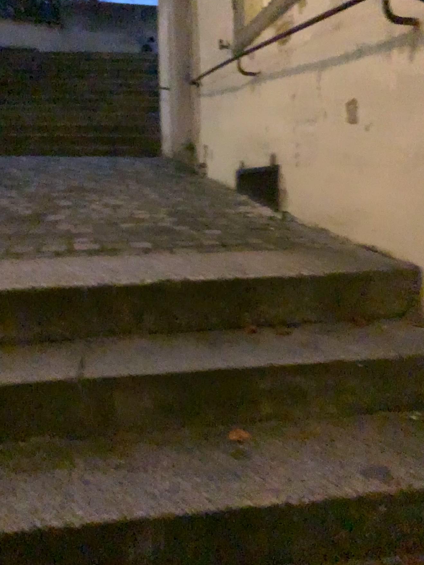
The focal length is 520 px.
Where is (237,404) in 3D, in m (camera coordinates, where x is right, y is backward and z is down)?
(0.07, -1.32, 0.31)

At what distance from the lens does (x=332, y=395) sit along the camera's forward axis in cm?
138

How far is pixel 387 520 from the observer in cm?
107

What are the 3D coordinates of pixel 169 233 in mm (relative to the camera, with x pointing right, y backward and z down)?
(-174, -2138, -205)

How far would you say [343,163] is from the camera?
2.03 m

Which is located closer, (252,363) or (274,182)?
(252,363)

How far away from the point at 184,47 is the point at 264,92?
2182 mm

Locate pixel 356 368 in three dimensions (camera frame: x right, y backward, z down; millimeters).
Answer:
(381, -1375, 227)

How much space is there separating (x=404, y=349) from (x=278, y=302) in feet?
1.28

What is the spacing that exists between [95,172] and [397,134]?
298 centimetres

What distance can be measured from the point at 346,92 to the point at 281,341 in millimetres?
1082

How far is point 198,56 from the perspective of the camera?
4251 mm

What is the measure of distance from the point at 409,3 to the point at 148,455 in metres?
1.47

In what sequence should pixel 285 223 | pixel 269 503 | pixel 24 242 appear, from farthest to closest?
pixel 285 223 → pixel 24 242 → pixel 269 503

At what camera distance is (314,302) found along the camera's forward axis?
1631 mm

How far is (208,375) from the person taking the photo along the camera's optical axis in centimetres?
131

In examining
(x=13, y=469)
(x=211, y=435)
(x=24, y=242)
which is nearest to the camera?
(x=13, y=469)

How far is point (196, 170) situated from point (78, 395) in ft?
10.8

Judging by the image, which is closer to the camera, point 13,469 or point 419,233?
point 13,469

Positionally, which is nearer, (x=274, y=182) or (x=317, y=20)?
(x=317, y=20)

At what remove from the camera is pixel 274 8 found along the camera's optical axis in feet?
8.61

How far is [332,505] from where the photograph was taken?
41.7 inches

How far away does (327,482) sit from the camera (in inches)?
42.8
